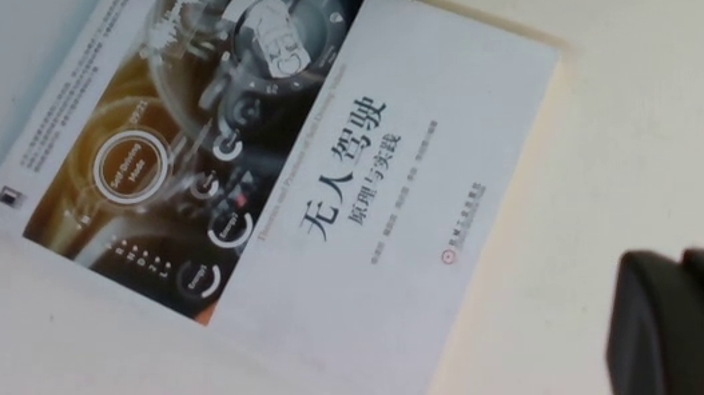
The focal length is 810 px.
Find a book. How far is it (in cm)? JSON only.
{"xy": [270, 144], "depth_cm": 41.1}
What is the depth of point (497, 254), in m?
0.381
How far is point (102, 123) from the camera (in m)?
0.430
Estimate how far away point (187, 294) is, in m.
0.391
